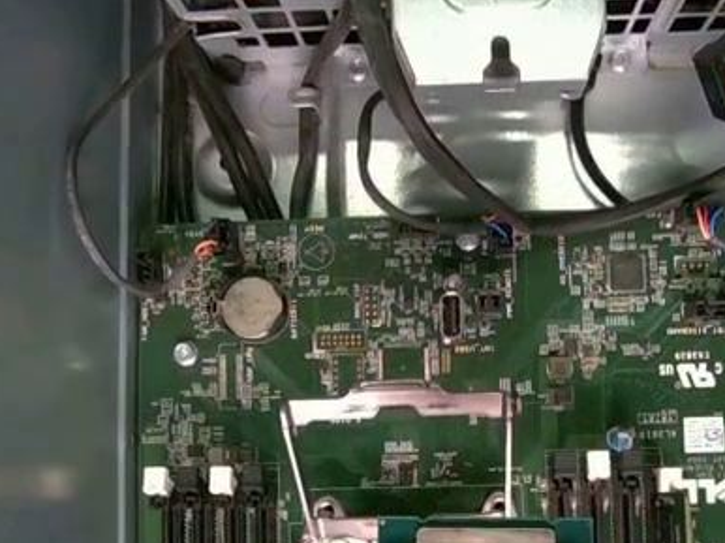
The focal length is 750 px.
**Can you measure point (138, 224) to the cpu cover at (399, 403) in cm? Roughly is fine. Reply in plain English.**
The Euclidean distance from point (138, 224) to the cpu cover at (399, 403) measures 11 centimeters.

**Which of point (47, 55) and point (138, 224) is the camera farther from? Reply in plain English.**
Of point (47, 55) and point (138, 224), the one farther from the camera is point (138, 224).

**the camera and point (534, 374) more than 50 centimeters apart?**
no

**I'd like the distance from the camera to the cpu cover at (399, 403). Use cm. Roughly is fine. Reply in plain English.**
Along the camera's viewing axis, the cpu cover at (399, 403) is 24 centimeters out.

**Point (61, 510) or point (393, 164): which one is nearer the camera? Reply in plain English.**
Of point (61, 510) and point (393, 164), the shallower in depth is point (61, 510).

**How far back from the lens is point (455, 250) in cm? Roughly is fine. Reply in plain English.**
Relative to the camera, point (455, 250) sits at a depth of 25 centimeters.

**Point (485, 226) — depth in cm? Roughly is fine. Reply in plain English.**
The estimated depth of point (485, 226) from the camera is 24 centimeters.

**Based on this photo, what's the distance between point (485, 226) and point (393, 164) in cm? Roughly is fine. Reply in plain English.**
Between point (485, 226) and point (393, 164), the distance is 5 centimeters.

